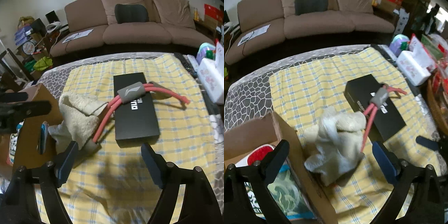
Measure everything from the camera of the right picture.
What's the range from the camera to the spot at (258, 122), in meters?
0.145 meters

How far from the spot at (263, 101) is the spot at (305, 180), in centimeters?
30.0 centimeters

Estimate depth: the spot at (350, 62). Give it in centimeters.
40.1 centimeters

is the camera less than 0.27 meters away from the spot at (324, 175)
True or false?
True

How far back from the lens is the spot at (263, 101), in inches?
11.9 inches

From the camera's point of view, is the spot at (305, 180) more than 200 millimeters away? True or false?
False

